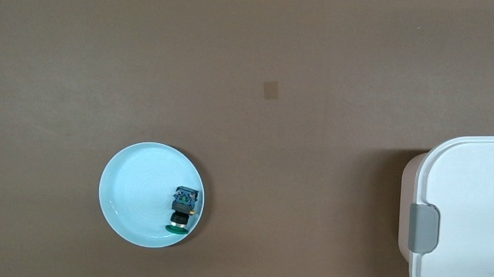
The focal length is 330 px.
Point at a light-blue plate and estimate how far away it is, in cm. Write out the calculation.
Location: (141, 178)
Endpoints: (99, 194), (204, 194)
Apparent size = 204 - 99 = 105 px
True size: about 18.4 cm
Depth = focal length * true size / apparent size = 330 * 18.4 / 105 = 57.8 cm
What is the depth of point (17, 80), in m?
0.57
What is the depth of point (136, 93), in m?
0.57
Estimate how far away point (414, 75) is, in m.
0.55
